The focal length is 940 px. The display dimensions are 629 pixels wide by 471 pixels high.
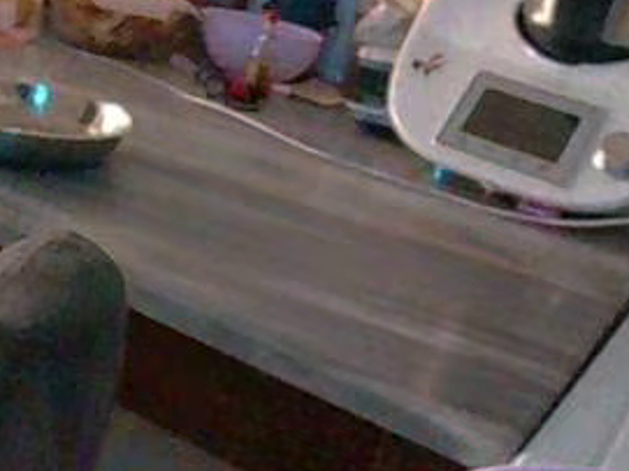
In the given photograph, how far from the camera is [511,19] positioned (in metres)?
0.819

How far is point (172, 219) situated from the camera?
1.788ft

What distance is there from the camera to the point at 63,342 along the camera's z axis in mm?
79

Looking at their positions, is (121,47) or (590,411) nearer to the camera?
(590,411)

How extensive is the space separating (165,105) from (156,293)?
1.305 feet

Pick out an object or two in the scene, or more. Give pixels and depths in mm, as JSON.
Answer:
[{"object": "white kitchen machine", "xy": [588, 10], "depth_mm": 766}]

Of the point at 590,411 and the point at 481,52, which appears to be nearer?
the point at 590,411

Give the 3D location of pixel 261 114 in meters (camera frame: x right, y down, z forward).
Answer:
(-0.049, -0.112, 0.875)

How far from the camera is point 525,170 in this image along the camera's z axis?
2.477 feet

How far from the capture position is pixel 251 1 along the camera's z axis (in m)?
1.147

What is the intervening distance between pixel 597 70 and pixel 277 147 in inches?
10.77

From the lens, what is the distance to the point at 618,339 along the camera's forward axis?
0.544 meters

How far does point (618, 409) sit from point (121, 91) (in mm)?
535

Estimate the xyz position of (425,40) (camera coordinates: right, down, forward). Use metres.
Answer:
(0.100, -0.174, 0.833)

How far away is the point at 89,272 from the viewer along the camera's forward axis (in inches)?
3.60

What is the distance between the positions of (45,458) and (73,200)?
1.567ft

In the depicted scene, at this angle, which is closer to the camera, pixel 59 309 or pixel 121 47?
pixel 59 309

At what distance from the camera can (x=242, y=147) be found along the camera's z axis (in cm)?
75.0
